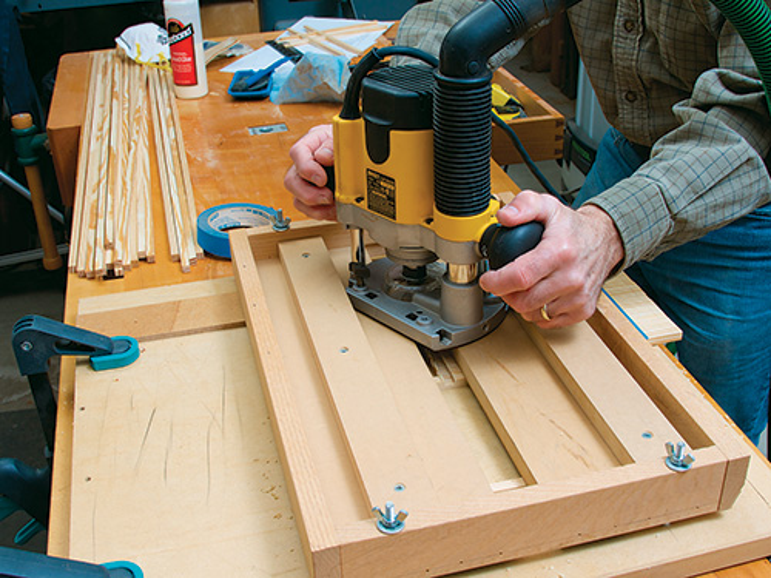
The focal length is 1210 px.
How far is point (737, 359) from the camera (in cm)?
184.6
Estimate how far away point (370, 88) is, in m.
1.375
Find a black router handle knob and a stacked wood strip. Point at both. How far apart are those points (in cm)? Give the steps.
Black router handle knob: pixel (509, 242), depth ≈ 137.4 cm
Stacked wood strip: pixel (130, 171), depth ≈ 196.3 cm
Offset across the image ≈ 57.2 cm
Depth offset = 196.3 − 137.4 = 58.9 cm
Total distance = √(offset across the image² + depth offset²) = √(57.2² + 58.9²) = 82.1 cm
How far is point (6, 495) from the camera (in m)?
1.439
